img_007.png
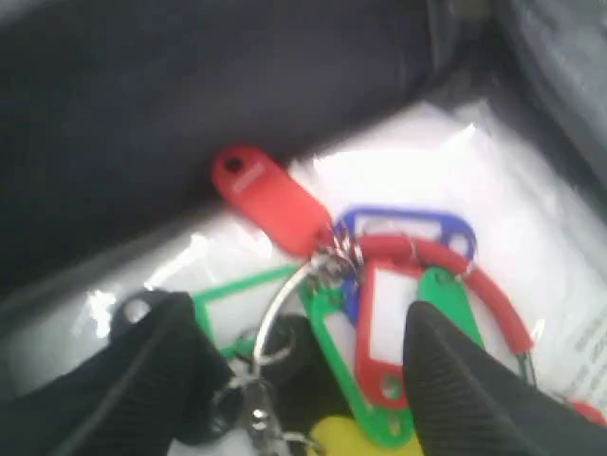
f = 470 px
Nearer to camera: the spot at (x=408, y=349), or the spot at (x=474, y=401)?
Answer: The spot at (x=474, y=401)
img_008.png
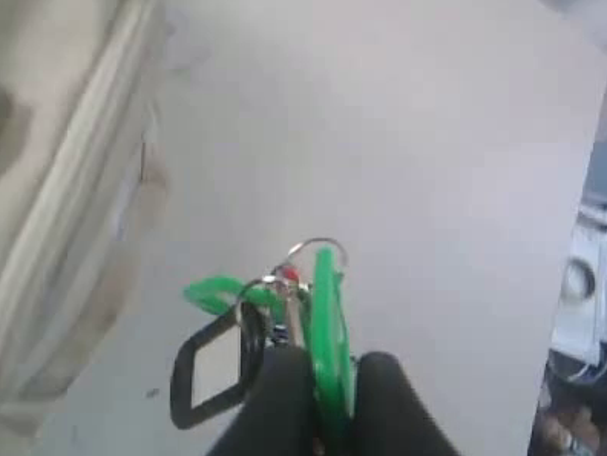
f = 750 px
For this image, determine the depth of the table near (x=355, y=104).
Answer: 52.7 centimetres
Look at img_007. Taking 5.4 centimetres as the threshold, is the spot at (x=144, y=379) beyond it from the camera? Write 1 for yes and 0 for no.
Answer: 1
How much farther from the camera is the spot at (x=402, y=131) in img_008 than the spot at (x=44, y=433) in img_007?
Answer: 48.1 centimetres
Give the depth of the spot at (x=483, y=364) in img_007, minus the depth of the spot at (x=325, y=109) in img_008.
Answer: -42.7 centimetres
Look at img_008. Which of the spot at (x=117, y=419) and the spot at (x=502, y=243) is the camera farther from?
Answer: The spot at (x=502, y=243)
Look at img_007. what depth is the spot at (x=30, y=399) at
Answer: 6.9 centimetres
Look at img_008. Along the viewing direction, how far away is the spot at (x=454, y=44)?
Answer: 59.0 centimetres
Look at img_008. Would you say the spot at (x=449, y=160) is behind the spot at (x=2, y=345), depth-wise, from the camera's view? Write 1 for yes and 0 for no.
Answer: 1
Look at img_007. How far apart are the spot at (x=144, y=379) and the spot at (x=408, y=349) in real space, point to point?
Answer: 6.3 centimetres
